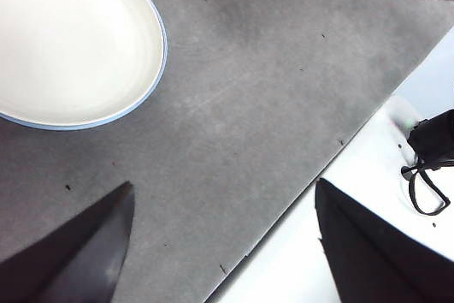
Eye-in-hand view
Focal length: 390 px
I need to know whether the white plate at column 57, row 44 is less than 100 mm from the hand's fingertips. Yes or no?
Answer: No
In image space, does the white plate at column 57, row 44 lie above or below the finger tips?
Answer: Above
